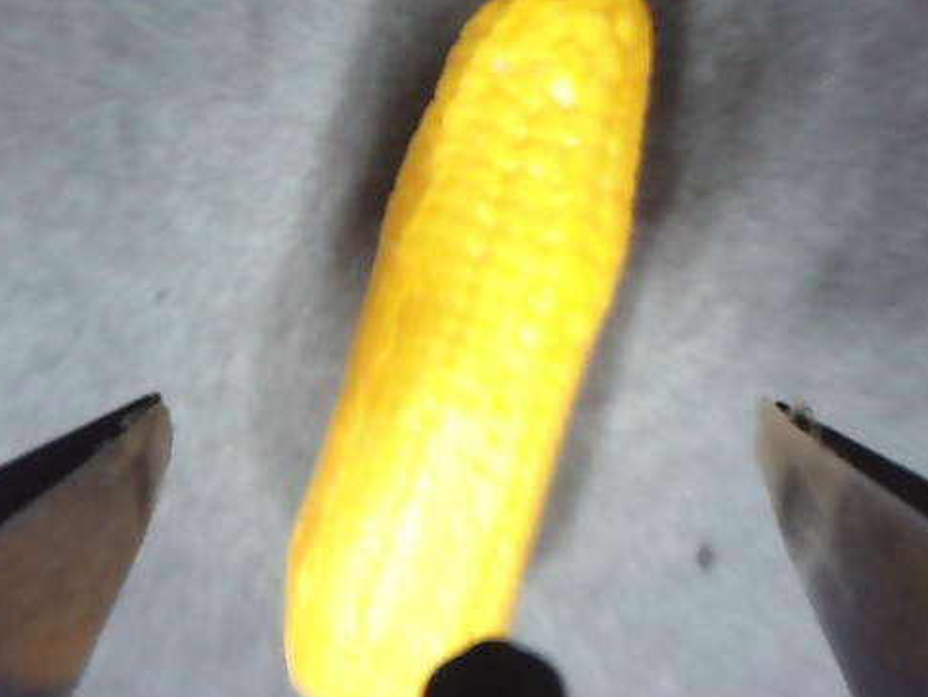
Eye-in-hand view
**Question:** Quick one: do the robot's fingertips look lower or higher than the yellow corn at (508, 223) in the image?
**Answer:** Lower

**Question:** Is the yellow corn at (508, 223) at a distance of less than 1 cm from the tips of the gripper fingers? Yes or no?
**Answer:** No

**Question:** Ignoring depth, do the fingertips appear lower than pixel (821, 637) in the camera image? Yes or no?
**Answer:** No

